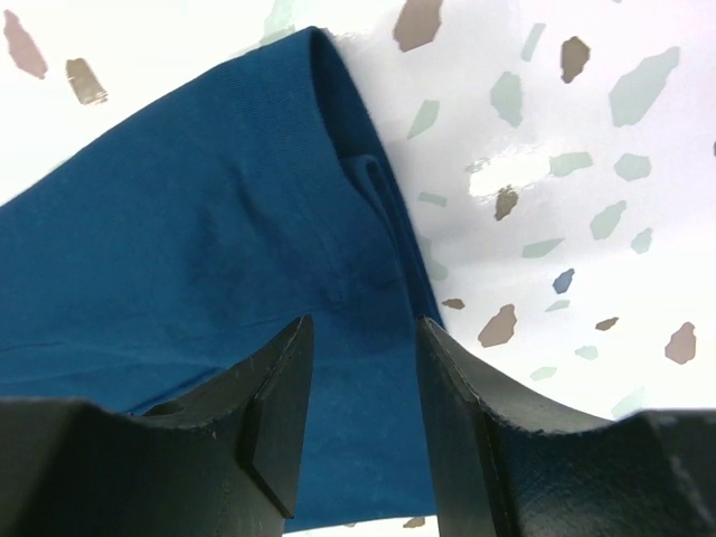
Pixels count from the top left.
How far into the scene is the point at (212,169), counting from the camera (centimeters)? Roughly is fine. About 15 cm.
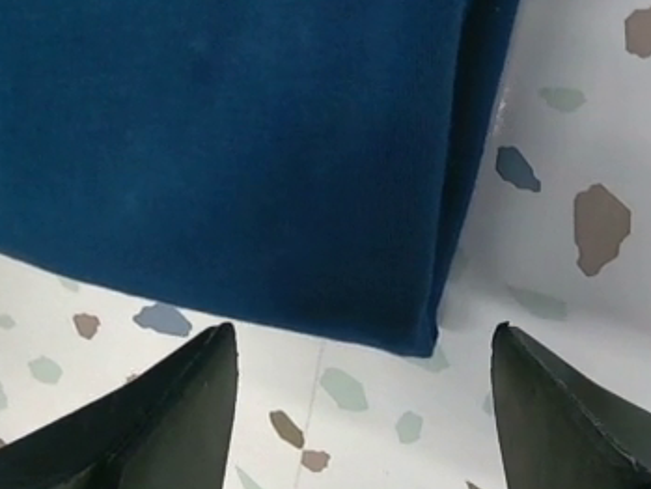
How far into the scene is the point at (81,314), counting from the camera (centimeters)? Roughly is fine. About 23 cm.
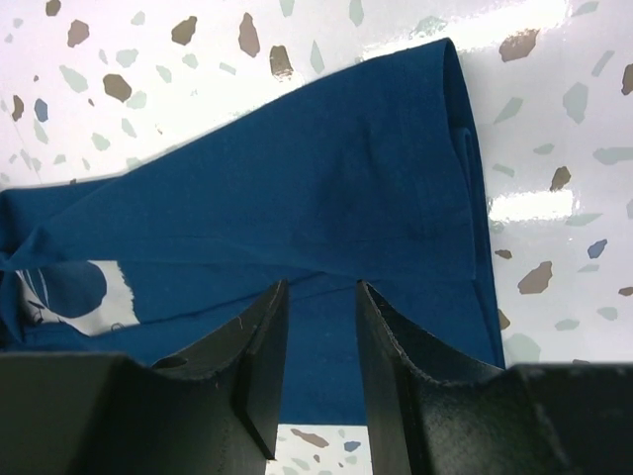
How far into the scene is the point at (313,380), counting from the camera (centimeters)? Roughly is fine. About 28 cm.
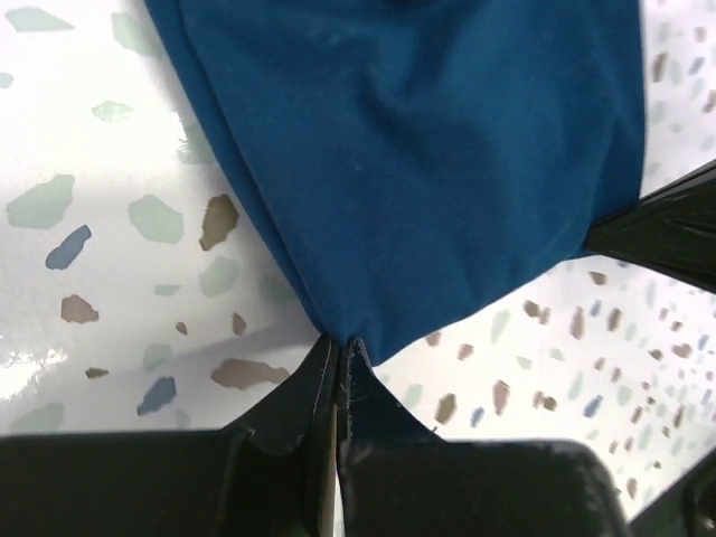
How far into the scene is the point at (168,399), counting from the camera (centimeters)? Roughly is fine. About 16 cm.
